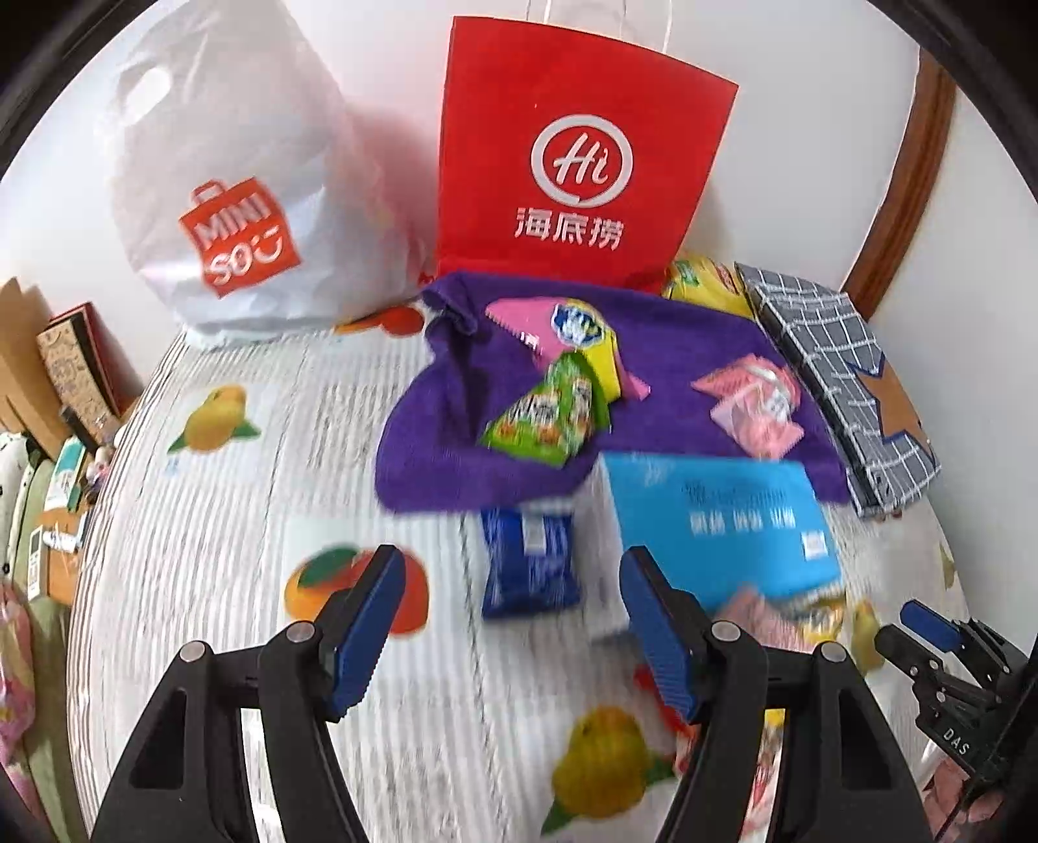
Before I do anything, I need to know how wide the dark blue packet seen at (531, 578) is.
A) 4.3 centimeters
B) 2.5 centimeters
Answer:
A
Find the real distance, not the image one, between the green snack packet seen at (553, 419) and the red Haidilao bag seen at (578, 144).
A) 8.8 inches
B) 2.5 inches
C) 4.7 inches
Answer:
A
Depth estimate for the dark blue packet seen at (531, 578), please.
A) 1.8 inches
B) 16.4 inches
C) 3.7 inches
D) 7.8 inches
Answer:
D
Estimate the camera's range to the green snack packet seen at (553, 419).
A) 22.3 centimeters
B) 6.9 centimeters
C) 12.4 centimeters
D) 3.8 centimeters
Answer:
A
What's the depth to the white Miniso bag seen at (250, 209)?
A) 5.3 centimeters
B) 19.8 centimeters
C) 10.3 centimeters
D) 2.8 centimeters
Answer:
B
